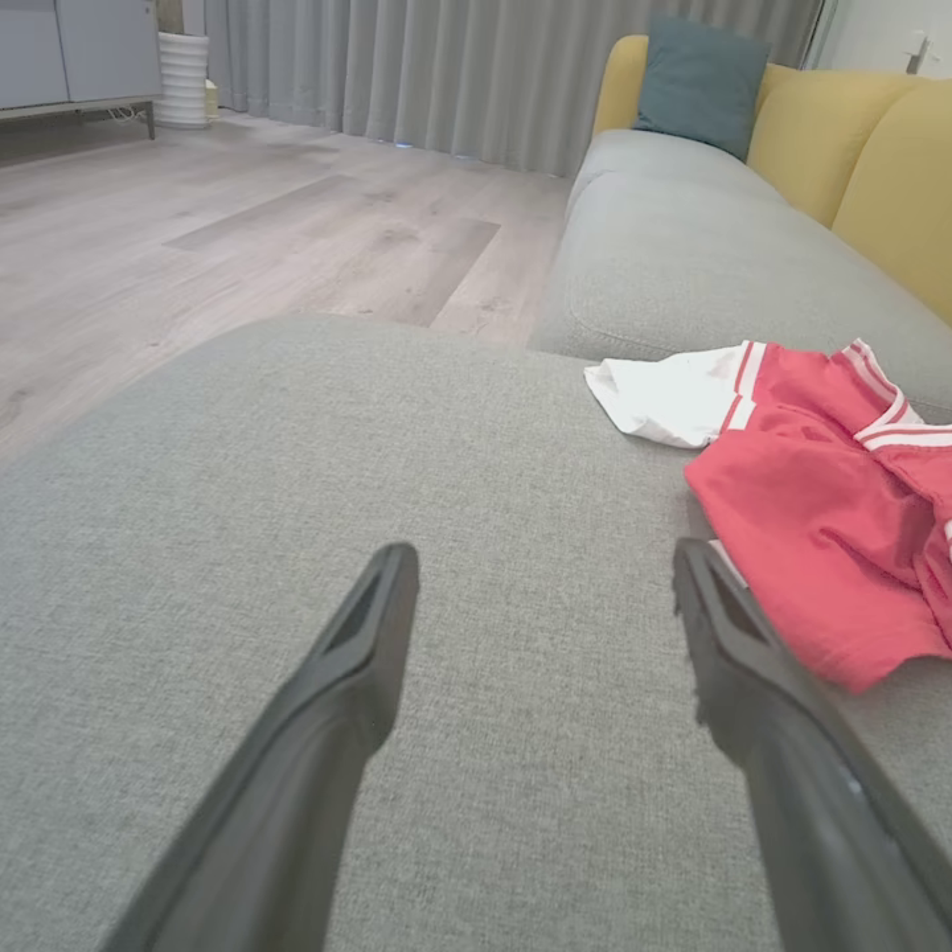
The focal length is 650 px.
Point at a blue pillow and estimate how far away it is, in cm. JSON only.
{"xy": [704, 74], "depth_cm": 241.6}
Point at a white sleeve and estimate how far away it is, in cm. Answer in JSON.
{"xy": [668, 398], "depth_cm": 41.1}
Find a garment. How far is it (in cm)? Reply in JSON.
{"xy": [915, 550], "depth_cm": 29.1}
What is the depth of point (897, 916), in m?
0.053
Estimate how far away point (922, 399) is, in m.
0.664
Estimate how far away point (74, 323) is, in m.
1.195
